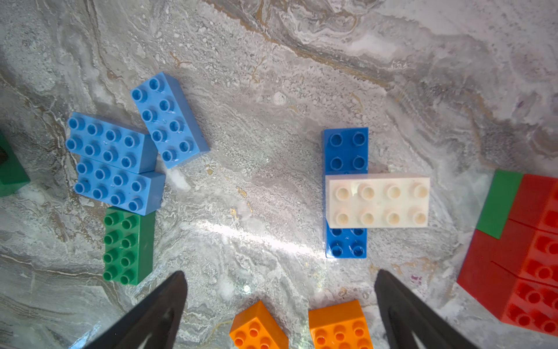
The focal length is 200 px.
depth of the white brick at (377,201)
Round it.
0.13 m
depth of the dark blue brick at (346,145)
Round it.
0.15 m
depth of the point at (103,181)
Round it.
0.17 m
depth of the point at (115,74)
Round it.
0.17 m
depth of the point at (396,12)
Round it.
0.15 m
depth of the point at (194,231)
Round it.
0.19 m
